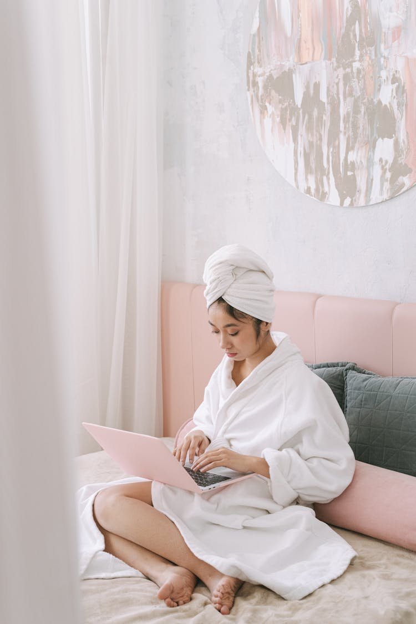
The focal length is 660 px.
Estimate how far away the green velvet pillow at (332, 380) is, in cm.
198.5
